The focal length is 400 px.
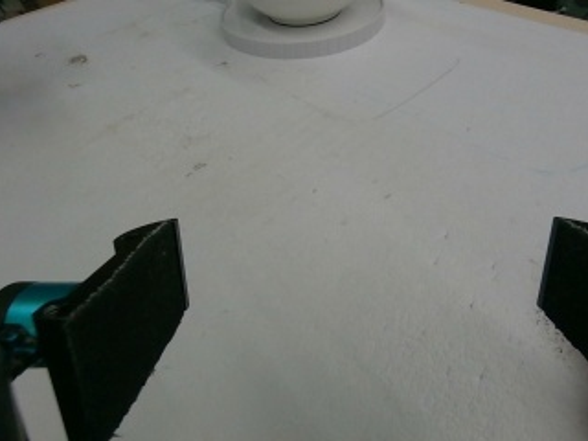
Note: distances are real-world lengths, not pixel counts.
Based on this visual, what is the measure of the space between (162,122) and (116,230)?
110 millimetres

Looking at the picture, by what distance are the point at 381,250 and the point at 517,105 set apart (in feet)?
0.559

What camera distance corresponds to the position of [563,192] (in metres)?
0.220

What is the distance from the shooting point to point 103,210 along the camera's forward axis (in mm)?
253

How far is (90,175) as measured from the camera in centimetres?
27.9

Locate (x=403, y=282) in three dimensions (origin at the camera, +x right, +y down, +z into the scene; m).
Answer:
(0.054, 0.030, 0.193)

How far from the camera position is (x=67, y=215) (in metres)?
0.255

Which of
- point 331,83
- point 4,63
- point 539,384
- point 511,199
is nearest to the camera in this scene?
point 539,384

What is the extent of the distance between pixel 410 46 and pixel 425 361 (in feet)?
0.964

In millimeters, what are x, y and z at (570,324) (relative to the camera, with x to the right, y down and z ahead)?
(61, 23, 83)

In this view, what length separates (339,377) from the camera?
16.7 cm

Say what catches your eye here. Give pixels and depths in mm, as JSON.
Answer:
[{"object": "stand", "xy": [302, 32], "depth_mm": 362}]

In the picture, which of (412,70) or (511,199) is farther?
(412,70)

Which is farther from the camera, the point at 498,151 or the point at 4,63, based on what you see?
the point at 4,63

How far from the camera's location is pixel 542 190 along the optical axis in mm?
223

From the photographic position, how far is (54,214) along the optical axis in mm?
258

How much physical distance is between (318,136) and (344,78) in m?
0.084

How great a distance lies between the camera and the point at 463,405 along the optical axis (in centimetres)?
15.3
